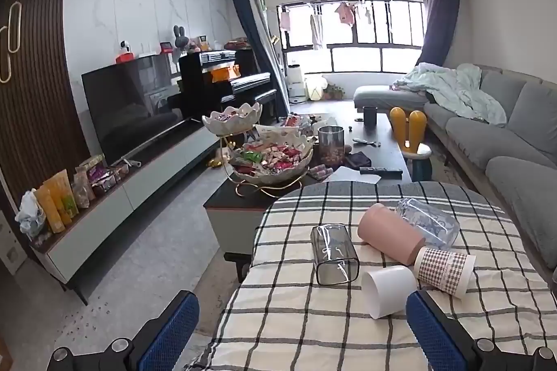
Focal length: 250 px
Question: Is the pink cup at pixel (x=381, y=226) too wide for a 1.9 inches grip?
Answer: yes

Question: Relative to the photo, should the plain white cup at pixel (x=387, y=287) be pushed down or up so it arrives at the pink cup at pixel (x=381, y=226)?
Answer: up

